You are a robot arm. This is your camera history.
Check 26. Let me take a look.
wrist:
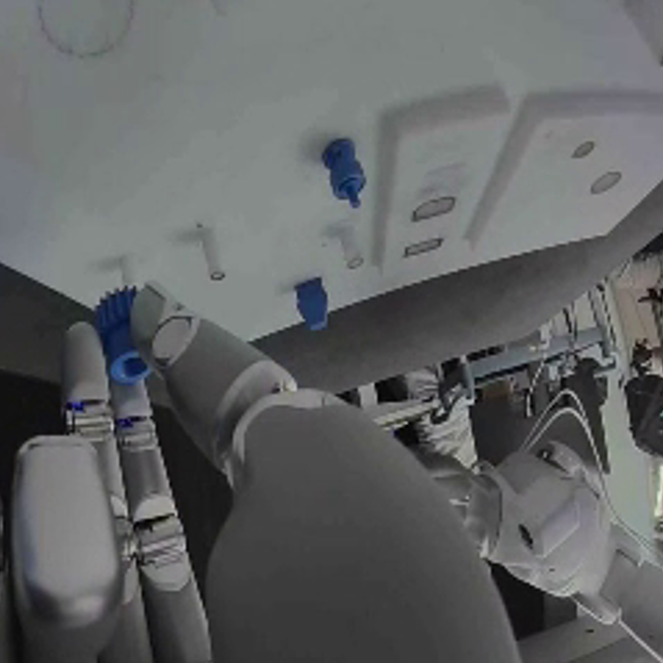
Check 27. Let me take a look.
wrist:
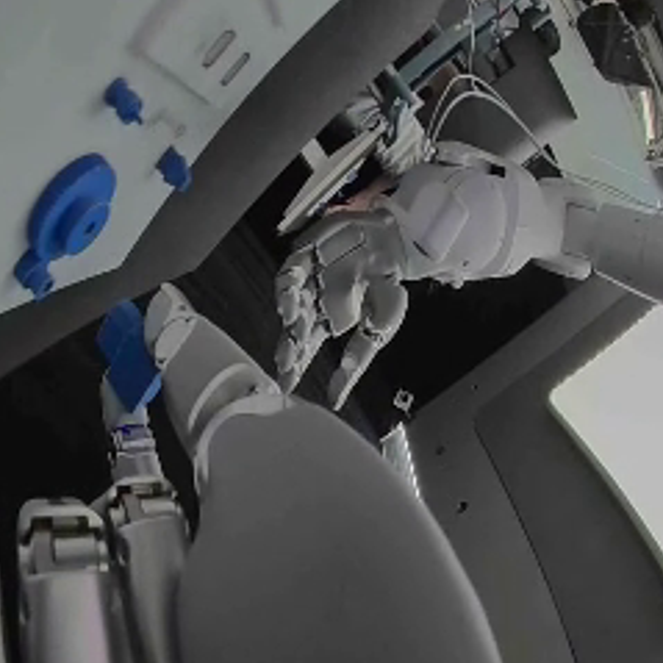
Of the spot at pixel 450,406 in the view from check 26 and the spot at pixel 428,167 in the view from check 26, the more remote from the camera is the spot at pixel 450,406 in the view from check 26.
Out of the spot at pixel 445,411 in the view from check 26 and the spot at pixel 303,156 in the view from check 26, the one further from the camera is the spot at pixel 445,411 in the view from check 26.
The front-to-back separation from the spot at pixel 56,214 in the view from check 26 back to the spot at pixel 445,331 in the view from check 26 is 15.0 inches.
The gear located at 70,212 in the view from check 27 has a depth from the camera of 6.8 inches.
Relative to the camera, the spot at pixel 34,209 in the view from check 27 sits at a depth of 6.2 inches.
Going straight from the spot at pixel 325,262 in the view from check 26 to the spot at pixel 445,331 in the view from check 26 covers 11.9 inches.
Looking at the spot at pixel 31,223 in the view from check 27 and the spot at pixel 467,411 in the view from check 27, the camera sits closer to the spot at pixel 31,223 in the view from check 27.
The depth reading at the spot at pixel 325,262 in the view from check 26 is 9.5 inches.
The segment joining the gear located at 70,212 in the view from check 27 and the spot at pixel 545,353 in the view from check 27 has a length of 123.5 inches.
